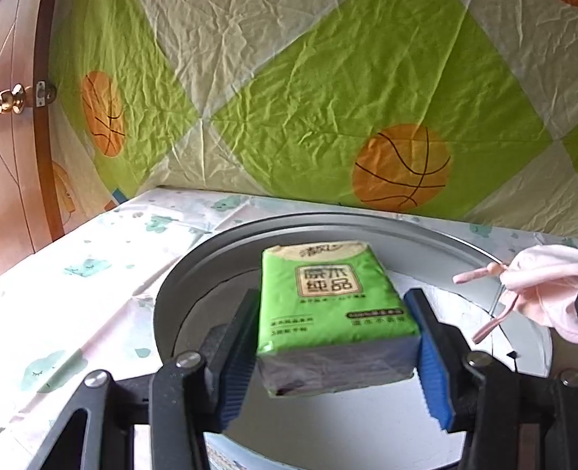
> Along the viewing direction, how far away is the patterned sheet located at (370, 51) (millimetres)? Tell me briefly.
Roughly 382 millimetres from the viewpoint.
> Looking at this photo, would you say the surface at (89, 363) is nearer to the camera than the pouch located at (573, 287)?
no
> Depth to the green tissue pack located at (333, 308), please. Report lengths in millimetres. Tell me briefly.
99 millimetres or so.
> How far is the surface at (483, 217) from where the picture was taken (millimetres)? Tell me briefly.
That's 467 millimetres.
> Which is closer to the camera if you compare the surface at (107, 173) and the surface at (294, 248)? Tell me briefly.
I'd say the surface at (294, 248).
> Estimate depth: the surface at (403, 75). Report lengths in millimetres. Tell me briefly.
About 385 millimetres.
